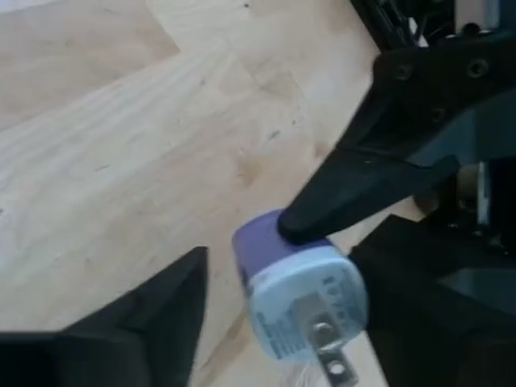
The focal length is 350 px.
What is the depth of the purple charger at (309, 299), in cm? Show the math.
Actual span ≈ 3.0 cm
Edges: (249, 314), (365, 286)
Span in pixels = √((365 - 249)² + (314 - 286)²) = 119 px
Depth = focal length × actual span / span in pixels = 350 × 3.0 / 119 = 8.8 cm
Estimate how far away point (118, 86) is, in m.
0.183
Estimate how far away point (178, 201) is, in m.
0.186
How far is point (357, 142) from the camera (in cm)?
10.9
